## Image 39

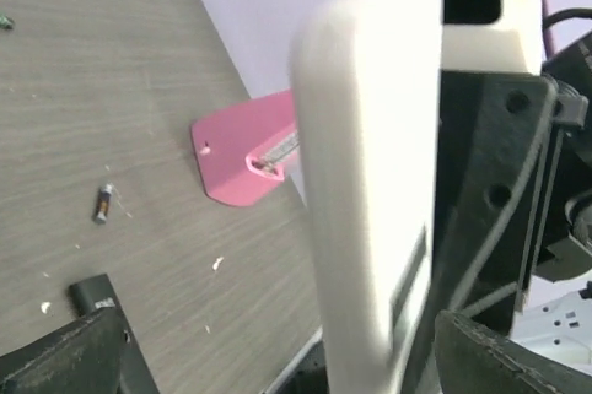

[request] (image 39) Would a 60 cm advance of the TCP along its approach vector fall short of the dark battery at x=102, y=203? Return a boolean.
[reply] False
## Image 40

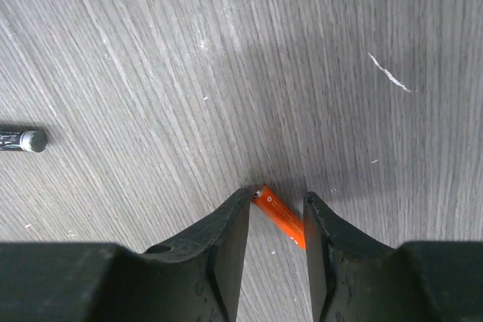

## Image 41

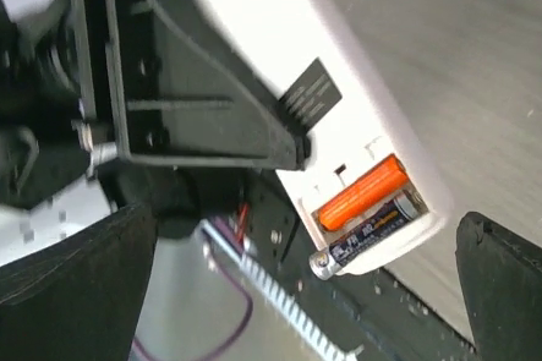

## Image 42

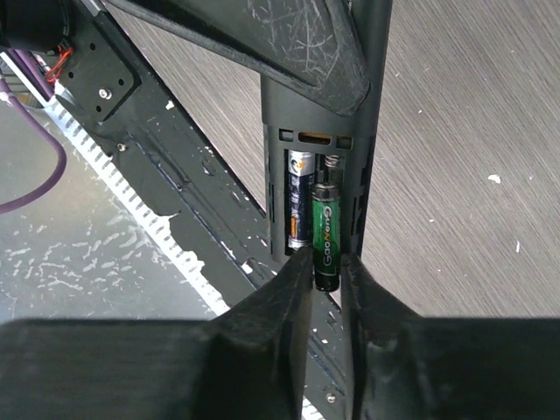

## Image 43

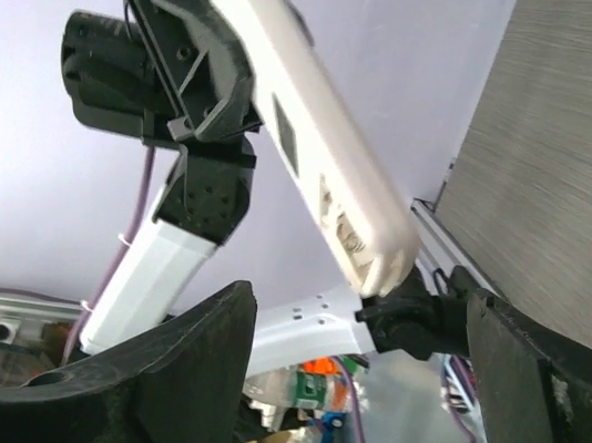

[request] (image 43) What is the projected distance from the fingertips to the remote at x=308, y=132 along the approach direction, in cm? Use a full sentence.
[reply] Along where the gripper points, the separation between its tips and the remote at x=308, y=132 is 2.8 cm.
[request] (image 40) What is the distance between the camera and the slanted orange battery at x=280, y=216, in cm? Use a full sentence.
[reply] Relative to the camera, the slanted orange battery at x=280, y=216 sits at a depth of 15.0 cm.
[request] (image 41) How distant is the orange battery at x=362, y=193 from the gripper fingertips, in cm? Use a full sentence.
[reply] The gap from the gripper tips to the orange battery at x=362, y=193 is around 3.2 cm.
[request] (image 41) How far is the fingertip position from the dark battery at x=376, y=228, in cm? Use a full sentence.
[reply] The dark battery at x=376, y=228 lies roughly 3.4 cm from the fingertips.
